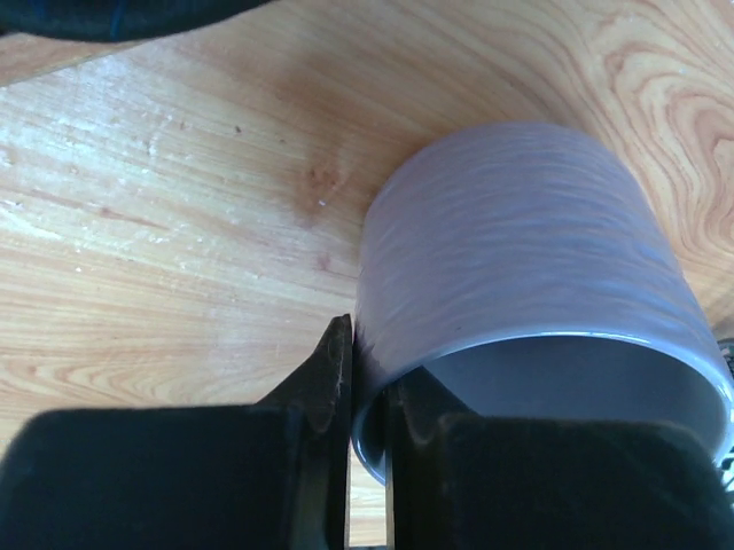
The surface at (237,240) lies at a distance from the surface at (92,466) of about 0.14 meters.
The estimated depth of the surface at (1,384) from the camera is 0.18 meters.
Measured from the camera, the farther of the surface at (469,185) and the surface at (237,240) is the surface at (237,240).
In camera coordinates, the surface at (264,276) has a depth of 0.18 meters.
